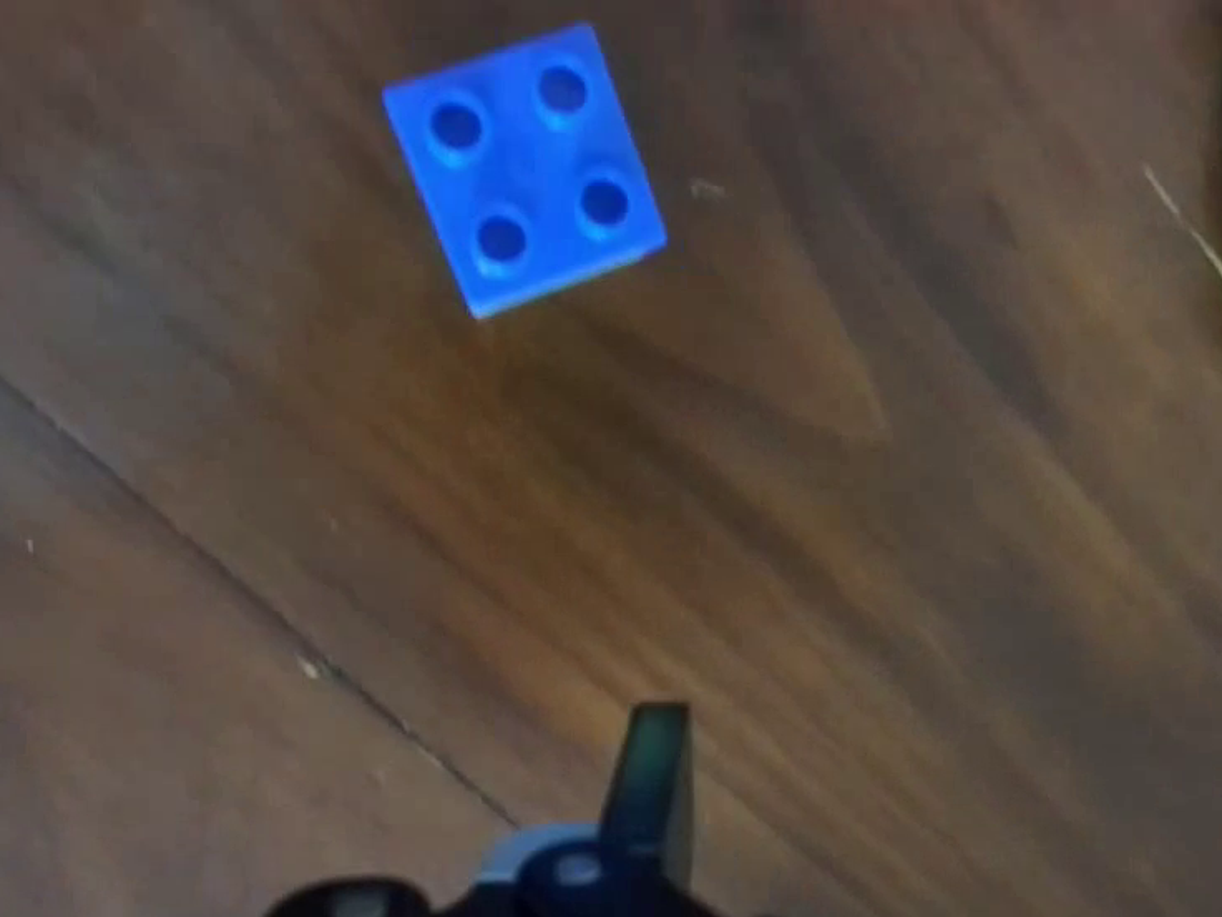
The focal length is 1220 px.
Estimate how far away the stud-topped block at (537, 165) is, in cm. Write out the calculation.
Physical span ≈ 3.2 cm
Endpoints: (425, 207), (630, 131)
Span in the image = √((630 - 425)² + (207 - 131)²) = 219 px
Distance = focal length · physical span / span in the image = 1220 · 3.2 / 219 = 17.8 cm
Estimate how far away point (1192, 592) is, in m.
0.264
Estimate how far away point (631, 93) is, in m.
0.219
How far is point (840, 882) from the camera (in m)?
0.260
